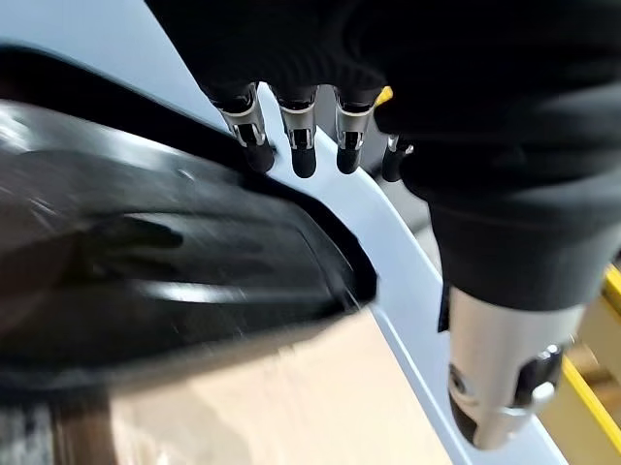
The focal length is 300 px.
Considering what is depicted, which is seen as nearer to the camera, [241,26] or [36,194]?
[241,26]

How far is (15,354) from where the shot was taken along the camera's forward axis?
0.364 ft

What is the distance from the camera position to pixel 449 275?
72 mm

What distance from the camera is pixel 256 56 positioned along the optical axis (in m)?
0.073

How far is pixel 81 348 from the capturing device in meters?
0.126

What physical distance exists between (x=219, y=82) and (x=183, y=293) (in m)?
0.118

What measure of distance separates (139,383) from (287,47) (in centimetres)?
14.8

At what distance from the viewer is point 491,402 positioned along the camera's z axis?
78mm

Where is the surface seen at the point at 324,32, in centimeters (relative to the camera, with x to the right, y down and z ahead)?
(0.1, -4.4, 6.1)

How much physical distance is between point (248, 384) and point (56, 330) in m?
0.098

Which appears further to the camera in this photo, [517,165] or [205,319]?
[205,319]

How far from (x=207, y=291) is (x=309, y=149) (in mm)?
102

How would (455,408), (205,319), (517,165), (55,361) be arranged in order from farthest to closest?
(205,319), (55,361), (455,408), (517,165)

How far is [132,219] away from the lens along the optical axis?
0.174 m

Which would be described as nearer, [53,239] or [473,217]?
[473,217]

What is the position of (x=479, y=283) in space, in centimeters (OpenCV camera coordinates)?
(3.5, 0.7, 6.6)

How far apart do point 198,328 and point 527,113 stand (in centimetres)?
16.5

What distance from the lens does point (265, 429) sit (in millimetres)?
172

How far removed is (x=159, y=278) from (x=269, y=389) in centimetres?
9.3

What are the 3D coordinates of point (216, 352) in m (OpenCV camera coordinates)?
(-0.055, 0.056, 0.168)

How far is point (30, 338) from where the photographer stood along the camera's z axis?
0.382ft

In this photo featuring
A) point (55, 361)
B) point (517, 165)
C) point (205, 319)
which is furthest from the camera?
point (205, 319)

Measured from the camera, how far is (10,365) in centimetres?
10.8
